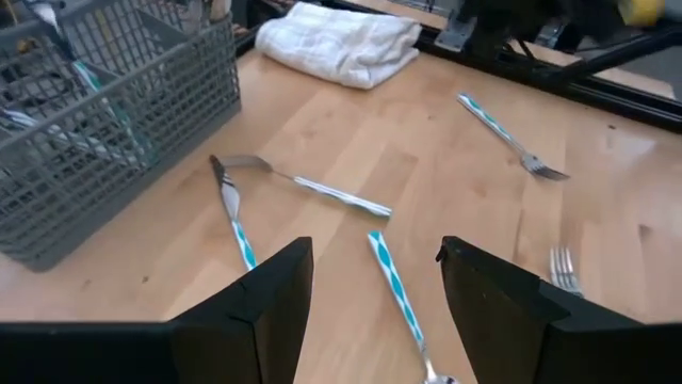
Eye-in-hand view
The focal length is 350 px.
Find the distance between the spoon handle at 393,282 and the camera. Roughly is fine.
Approximately 334 mm
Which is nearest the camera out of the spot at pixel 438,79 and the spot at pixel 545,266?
The spot at pixel 545,266
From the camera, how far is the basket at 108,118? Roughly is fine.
Approximately 310 mm
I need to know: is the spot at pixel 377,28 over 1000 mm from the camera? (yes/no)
No
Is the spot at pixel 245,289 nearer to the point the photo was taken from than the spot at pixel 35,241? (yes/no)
Yes
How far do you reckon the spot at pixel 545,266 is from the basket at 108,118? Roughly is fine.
Approximately 462 mm
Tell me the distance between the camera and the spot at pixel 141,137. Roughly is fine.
Approximately 353 mm
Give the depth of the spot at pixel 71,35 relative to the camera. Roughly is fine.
Approximately 330 mm
